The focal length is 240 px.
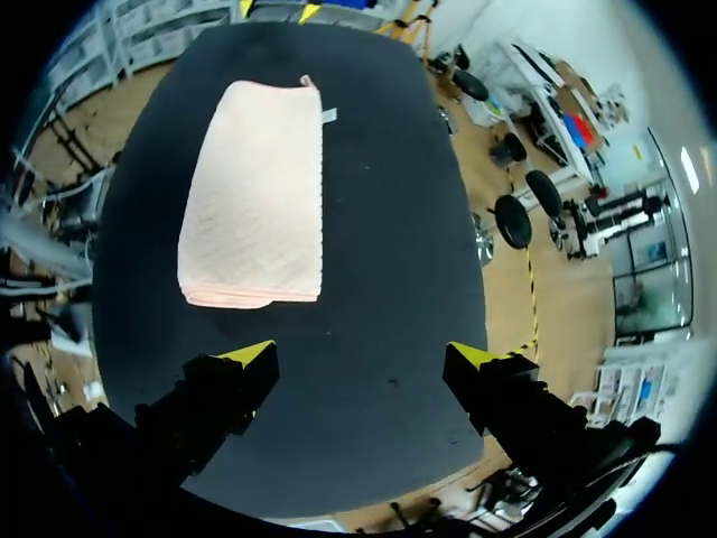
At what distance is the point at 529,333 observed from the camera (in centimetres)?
137.0

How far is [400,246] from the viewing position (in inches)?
13.88

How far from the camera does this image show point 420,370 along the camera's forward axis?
32.5cm

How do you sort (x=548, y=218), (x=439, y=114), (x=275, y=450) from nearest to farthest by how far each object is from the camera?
(x=275, y=450), (x=439, y=114), (x=548, y=218)

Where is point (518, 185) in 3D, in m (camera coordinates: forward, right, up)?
(1.596, 1.296, 0.686)

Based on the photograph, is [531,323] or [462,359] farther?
[531,323]

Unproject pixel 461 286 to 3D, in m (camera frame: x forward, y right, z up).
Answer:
(0.373, 0.163, -0.032)

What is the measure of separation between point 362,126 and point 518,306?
1.553 metres

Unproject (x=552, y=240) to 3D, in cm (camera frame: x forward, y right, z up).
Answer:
(168.9, 177.4, 25.0)

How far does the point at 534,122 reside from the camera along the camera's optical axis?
1836 mm

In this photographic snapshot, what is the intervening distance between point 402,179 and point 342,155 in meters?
0.109

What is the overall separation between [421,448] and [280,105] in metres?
0.602

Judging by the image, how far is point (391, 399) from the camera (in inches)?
11.95

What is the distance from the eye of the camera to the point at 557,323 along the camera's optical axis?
1.511m

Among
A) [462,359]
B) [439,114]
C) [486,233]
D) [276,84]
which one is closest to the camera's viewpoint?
[462,359]

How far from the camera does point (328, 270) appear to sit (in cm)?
31.4

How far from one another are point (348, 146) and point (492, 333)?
4.459 feet

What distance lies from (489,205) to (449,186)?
125.6cm

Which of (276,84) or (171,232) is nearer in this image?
(171,232)

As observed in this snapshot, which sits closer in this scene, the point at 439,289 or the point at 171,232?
the point at 171,232

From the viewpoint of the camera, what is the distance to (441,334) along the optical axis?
34.6cm

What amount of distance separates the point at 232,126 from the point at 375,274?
12.33 inches

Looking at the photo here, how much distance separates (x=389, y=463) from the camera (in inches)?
10.97
